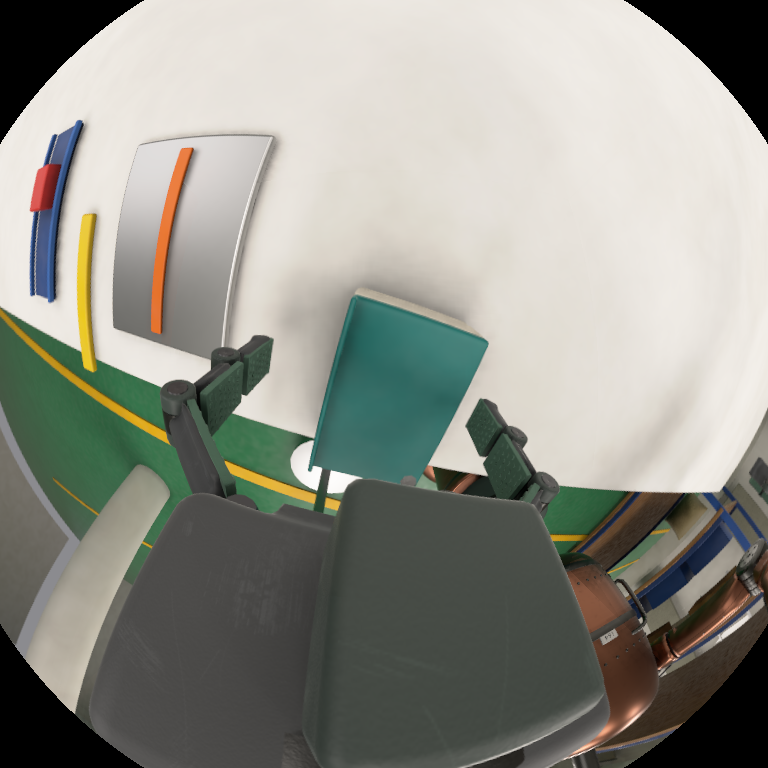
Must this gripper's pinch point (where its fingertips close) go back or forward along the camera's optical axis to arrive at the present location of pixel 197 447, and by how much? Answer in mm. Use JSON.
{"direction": "back", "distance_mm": 102}

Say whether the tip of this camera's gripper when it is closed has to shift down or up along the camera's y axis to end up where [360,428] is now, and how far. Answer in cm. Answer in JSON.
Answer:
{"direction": "down", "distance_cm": 3.4}

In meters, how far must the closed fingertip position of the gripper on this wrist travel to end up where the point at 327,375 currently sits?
0.10

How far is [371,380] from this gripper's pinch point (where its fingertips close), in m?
0.02

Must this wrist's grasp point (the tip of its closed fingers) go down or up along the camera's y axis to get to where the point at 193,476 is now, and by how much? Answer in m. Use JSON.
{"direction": "down", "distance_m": 0.028}

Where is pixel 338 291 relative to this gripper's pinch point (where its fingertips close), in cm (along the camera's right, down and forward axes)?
(-3.3, -7.9, 4.8)

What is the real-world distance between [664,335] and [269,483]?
1.67 metres

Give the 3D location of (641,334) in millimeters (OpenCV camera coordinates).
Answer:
(331, -64, 236)

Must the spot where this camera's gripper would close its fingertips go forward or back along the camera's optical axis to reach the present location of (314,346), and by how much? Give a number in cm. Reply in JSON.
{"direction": "forward", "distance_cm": 6.9}

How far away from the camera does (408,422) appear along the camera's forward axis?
0.21 meters

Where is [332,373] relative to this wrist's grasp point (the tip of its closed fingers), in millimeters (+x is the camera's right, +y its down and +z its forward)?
(-29, -8, 7)

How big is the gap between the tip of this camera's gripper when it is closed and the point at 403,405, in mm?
38

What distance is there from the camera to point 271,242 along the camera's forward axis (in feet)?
0.65

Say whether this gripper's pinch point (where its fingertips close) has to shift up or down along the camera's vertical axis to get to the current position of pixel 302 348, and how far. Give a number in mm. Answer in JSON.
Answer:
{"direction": "up", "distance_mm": 33}

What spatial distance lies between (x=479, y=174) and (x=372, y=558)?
0.26 m

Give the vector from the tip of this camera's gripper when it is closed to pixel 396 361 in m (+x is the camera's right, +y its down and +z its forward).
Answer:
(0.014, -0.016, 0.013)

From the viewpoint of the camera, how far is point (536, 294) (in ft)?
0.72

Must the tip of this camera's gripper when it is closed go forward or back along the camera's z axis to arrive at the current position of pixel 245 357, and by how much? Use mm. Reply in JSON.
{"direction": "back", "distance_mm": 45}

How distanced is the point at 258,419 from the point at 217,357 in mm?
179

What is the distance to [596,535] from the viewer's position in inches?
70.09
